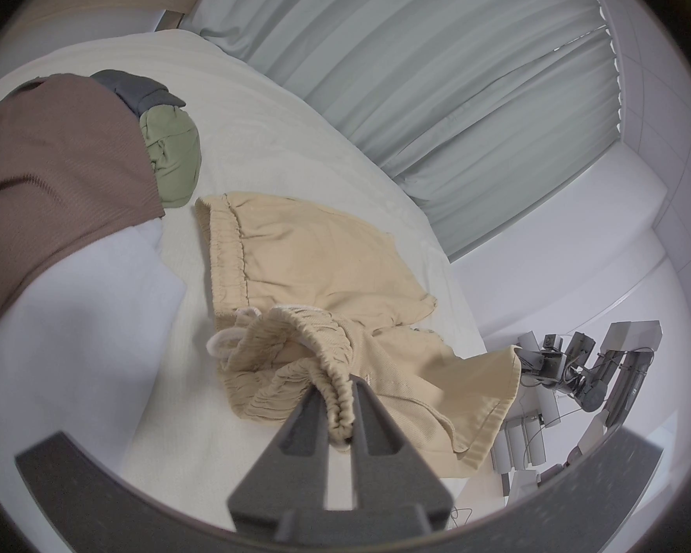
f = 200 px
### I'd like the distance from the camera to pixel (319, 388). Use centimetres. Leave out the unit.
7.4

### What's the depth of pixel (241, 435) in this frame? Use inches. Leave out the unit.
4.4

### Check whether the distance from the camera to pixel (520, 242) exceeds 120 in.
No

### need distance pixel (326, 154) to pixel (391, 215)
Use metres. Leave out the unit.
0.303

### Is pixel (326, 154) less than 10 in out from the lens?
No

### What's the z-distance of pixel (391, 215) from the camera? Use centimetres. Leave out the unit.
70.0

